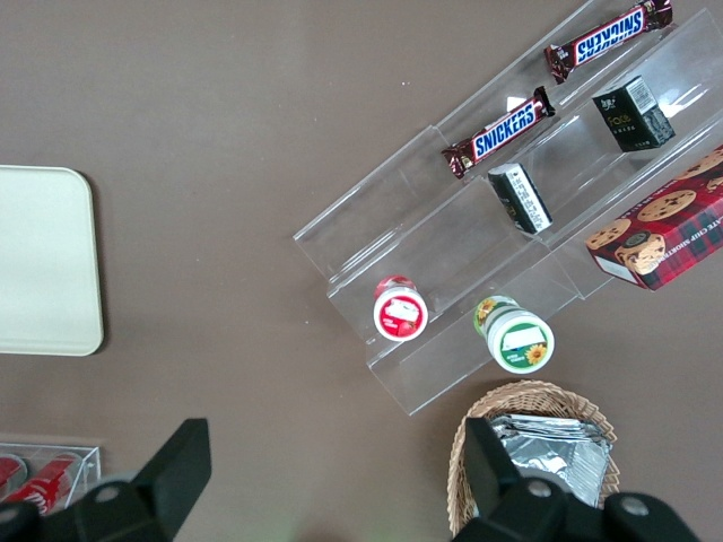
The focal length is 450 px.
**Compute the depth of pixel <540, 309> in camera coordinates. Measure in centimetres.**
about 52.4 cm

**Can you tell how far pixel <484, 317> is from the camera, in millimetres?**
about 436 mm

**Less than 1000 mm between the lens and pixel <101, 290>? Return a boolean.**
true

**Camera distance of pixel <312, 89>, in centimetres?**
about 56.1 cm

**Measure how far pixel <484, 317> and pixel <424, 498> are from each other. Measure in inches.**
about 15.0 in

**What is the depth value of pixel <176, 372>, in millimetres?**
about 640 mm

